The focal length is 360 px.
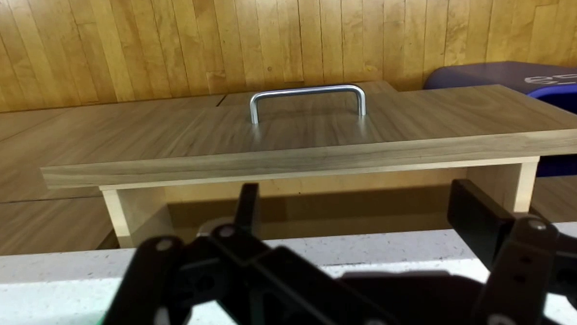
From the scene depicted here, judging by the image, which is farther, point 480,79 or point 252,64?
point 252,64

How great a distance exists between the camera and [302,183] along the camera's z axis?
1.333 feet

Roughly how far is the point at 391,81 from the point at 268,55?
35.6 cm

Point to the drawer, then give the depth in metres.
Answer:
(314,153), 0.277 metres

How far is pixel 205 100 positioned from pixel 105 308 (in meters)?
0.749

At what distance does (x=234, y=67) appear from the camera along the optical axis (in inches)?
39.62

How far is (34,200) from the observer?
1.581 ft

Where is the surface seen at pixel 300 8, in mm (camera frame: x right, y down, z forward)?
(32, -410, 944)

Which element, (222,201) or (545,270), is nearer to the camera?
(545,270)

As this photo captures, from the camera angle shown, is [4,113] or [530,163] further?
[4,113]

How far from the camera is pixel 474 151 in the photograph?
27.0cm

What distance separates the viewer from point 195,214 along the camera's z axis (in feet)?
1.390

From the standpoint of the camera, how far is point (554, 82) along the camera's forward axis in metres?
0.605

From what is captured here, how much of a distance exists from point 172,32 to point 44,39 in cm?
38.4

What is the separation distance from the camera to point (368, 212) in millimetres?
411

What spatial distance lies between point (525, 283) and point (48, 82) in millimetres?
1278

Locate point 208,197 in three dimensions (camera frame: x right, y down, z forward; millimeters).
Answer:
(-94, 41, 416)

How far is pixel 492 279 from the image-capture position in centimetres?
8.7
